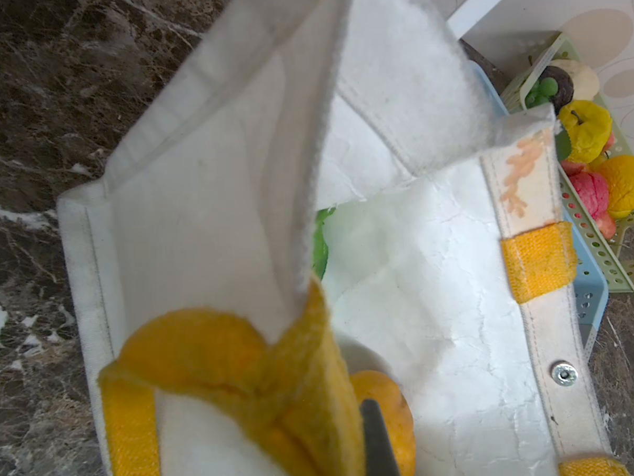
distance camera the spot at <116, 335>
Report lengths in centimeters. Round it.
24
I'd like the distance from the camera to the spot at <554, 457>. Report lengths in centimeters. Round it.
21
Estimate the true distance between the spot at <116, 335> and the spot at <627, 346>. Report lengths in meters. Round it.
0.72
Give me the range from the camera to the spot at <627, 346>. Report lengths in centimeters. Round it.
55
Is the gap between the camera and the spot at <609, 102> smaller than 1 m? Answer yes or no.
yes
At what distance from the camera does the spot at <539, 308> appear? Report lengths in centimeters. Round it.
20
